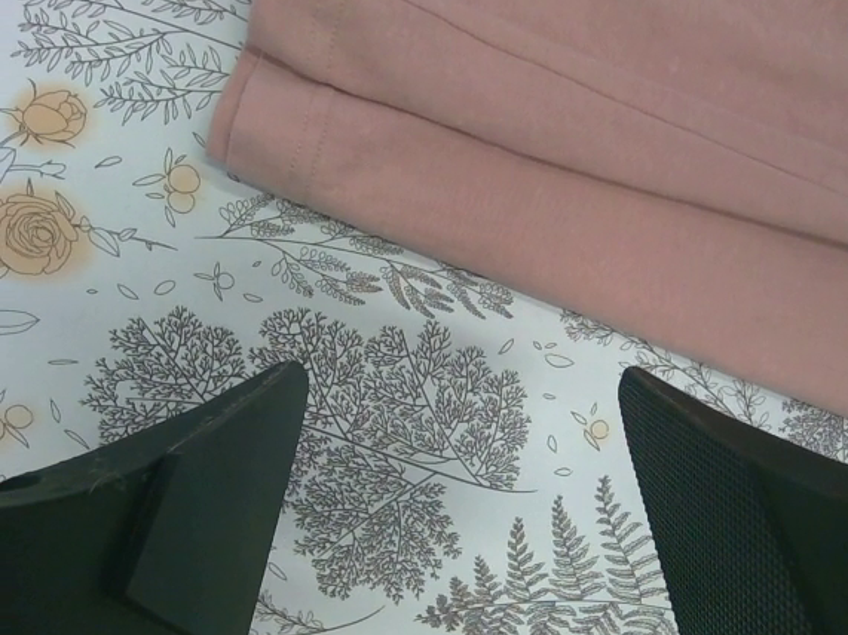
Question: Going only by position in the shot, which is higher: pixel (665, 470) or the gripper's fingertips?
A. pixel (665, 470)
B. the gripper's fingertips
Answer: B

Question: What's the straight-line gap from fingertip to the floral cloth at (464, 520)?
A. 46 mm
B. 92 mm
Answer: B

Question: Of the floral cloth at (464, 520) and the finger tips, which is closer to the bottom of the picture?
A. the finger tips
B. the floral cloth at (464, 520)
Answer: B

